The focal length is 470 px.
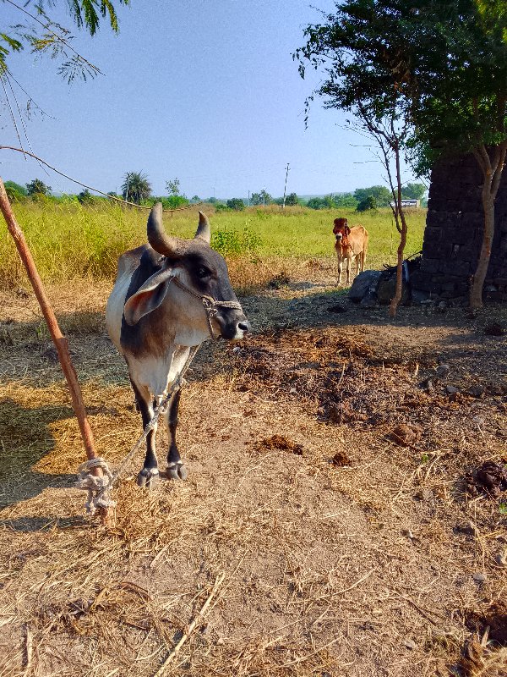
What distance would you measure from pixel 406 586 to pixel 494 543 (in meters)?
0.70

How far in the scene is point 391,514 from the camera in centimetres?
308

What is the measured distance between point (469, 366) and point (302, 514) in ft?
9.74

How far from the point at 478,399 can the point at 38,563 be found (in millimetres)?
3859

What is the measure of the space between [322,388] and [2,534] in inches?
121

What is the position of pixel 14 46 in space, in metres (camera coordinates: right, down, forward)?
(-1.27, -1.55, 2.53)

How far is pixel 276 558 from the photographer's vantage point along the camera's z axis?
2.65m

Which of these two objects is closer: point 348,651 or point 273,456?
point 348,651

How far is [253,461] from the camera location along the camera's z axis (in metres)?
3.68

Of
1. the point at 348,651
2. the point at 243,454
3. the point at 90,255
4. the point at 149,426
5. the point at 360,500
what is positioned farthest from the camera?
the point at 90,255

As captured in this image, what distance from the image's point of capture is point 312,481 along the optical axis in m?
3.41

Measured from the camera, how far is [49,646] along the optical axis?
2.08m

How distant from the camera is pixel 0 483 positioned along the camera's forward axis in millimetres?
3285

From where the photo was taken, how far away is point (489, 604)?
2354 millimetres

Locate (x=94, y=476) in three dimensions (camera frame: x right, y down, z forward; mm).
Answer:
(-880, 758, 2621)

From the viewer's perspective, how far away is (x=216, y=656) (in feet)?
6.72

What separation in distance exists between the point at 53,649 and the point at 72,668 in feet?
0.47

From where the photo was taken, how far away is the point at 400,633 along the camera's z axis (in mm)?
2195

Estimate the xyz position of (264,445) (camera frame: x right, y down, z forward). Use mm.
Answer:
(94, 878, 3898)

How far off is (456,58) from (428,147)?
3.83 ft

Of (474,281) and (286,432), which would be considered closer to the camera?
(286,432)

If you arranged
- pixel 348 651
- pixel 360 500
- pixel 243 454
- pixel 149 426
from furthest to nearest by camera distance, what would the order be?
pixel 243 454, pixel 360 500, pixel 149 426, pixel 348 651
